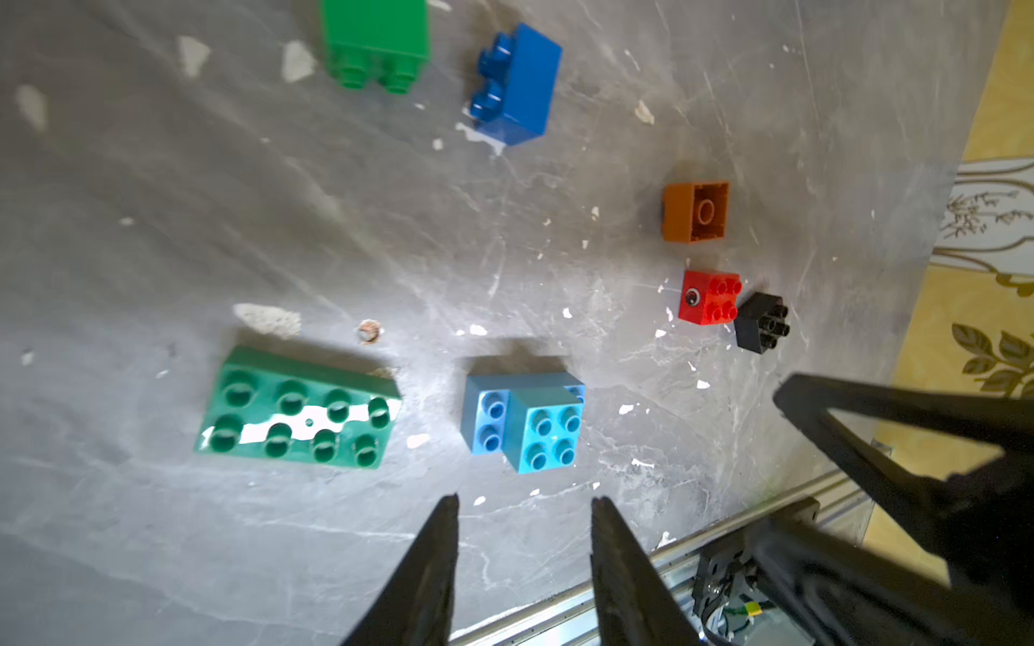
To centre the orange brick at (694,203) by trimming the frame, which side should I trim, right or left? Left
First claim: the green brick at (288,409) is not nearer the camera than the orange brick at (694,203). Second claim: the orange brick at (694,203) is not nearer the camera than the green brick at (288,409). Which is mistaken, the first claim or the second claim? The first claim
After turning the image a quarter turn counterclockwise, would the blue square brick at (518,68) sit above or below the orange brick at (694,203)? Below
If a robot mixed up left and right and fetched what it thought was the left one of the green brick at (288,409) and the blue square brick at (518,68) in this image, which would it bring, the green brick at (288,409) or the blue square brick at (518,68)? The blue square brick
